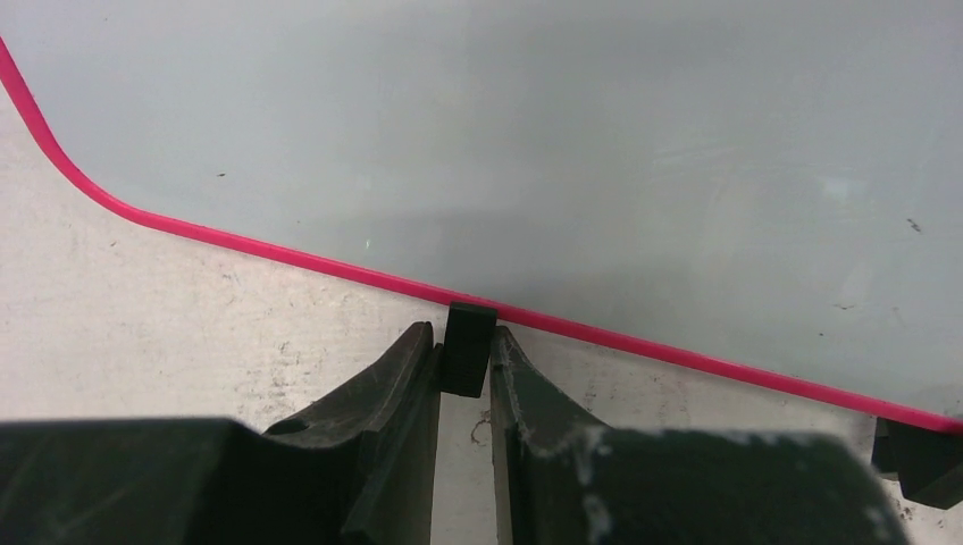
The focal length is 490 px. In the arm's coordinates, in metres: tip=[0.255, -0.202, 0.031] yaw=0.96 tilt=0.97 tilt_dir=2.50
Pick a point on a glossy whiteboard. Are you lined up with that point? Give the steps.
Glossy whiteboard: at (663, 170)
Spot straight below the gripper: (462, 334)
Error right in the image ~ 0.071 m
Error up in the image ~ 0.058 m
Image right, in the arm's axes = (cos(yaw), sin(yaw)) = (cos(0.96), sin(0.96)) = (0.574, 0.819)
Image up, in the arm's axes = (-sin(yaw), cos(yaw)) = (-0.819, 0.574)
Move = error right * image right + error up * image up = 0.071 * (0.574, 0.819) + 0.058 * (-0.819, 0.574) = (-0.007, 0.091) m
Goal = tip + move = (0.255, -0.202) + (-0.007, 0.091) = (0.248, -0.111) m
Length of the move = sqrt((-0.007)**2 + 0.091**2) = 0.091 m
Lined up (within 0.02 m)? 0.091 >= 0.02, so no
